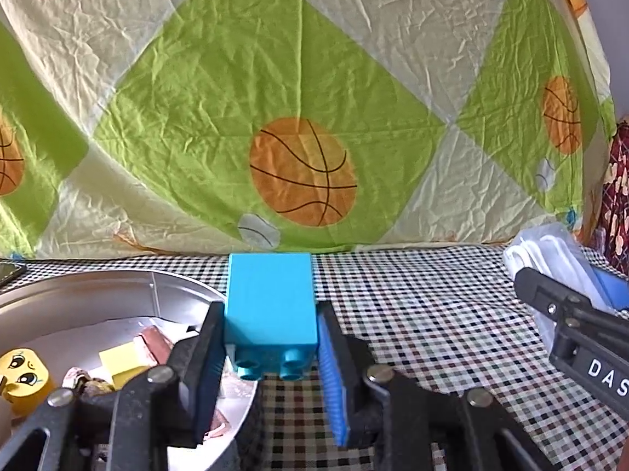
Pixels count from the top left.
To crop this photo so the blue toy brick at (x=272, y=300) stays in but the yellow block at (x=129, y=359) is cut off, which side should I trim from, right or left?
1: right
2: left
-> 2
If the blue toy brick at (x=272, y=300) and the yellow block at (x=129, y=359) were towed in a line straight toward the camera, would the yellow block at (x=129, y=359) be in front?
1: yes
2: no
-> 2
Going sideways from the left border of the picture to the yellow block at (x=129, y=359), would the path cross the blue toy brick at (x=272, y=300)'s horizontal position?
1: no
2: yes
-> 1
